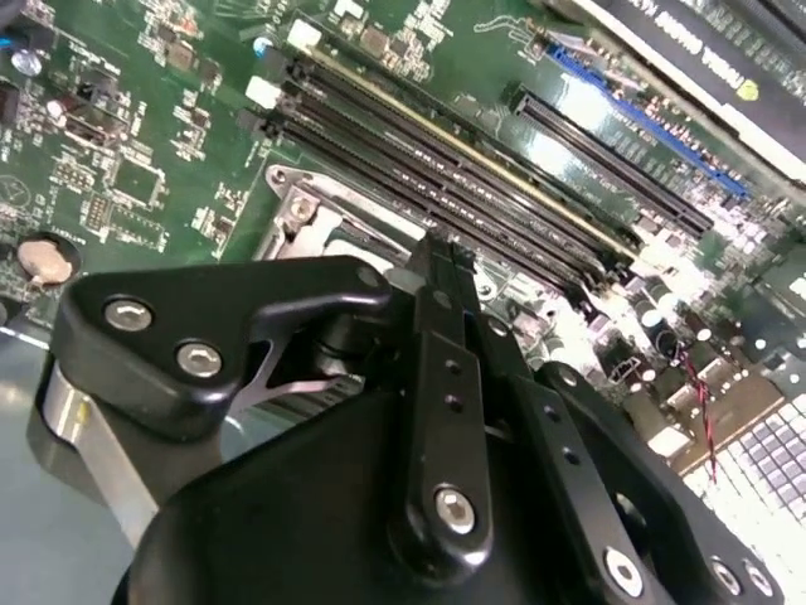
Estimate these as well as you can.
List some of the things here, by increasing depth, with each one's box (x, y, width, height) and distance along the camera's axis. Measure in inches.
green motherboard: [0, 0, 800, 326], 7.0 in
red black wire: [679, 350, 38, 134], 8.7 in

